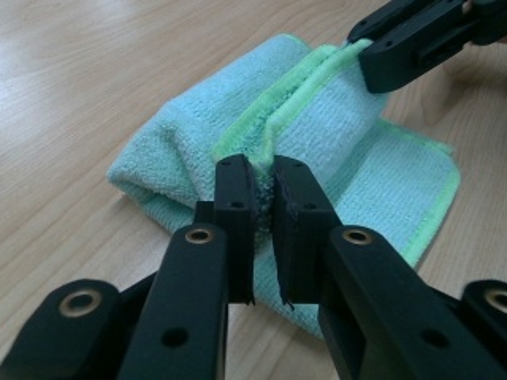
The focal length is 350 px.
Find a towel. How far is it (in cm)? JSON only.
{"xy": [285, 105], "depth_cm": 13.1}
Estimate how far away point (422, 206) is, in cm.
15.5
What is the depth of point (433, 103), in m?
0.206
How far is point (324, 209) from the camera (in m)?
0.077
